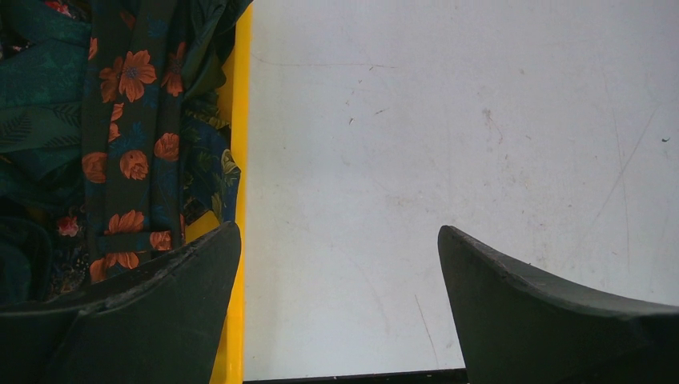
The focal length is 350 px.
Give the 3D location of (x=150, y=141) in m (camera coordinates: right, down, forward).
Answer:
(-0.141, -0.038, 0.253)

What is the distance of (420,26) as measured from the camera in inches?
14.74

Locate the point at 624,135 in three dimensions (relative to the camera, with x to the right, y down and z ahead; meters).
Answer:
(0.337, -0.068, 0.407)

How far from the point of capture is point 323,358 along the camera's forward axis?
322mm

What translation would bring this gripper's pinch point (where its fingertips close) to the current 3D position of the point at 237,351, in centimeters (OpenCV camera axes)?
(-7.4, 9.9, 10.3)

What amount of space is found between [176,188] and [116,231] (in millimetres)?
50

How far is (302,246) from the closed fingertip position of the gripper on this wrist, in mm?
185

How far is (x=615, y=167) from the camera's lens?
39.9cm

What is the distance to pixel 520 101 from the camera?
38.7cm

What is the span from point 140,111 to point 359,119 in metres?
0.194

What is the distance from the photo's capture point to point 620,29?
1.386 ft

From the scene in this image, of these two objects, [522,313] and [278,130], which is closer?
[522,313]

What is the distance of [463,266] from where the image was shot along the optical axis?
4.66 inches

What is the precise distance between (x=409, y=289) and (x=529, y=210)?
0.161m

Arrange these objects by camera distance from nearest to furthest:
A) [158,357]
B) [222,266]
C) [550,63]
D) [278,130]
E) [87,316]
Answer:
[87,316] < [158,357] < [222,266] < [278,130] < [550,63]

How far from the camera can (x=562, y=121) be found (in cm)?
39.4

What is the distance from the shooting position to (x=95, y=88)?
0.253 meters

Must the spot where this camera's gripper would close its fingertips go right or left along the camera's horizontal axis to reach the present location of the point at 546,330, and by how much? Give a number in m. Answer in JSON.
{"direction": "right", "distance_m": 0.045}

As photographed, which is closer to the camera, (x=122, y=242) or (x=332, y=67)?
(x=122, y=242)

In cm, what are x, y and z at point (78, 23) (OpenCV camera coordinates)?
(-19.6, -12.6, 25.4)

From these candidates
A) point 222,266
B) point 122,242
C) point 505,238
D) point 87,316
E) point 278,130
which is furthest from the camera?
point 505,238

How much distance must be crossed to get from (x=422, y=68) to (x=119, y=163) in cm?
29.8

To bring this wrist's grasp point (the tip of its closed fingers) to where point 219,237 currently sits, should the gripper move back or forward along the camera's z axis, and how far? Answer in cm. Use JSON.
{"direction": "back", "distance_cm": 2.2}

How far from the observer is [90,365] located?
6.3 centimetres

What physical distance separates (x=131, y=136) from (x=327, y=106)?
0.576 feet

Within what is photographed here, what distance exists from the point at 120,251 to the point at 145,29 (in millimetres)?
172

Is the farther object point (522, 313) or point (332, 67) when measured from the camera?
point (332, 67)
